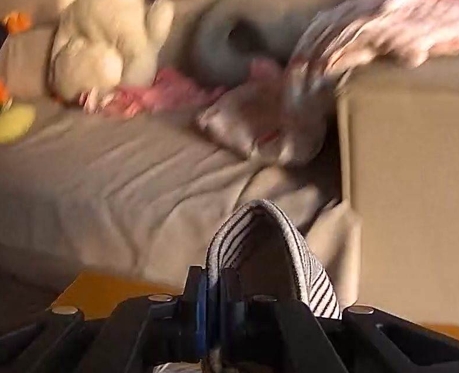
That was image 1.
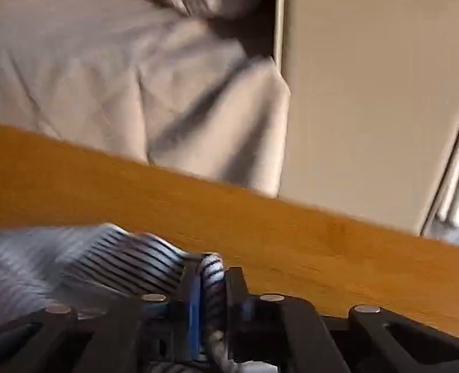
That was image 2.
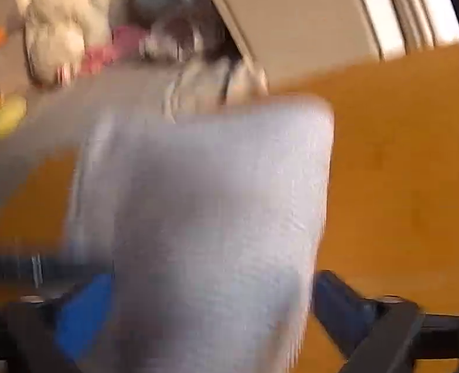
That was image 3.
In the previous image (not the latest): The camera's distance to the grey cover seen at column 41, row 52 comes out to 62 centimetres.
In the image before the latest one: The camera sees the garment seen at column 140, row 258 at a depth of 16 centimetres.
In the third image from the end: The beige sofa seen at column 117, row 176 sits 87 centimetres from the camera.
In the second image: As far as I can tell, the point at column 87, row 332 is 8 centimetres from the camera.
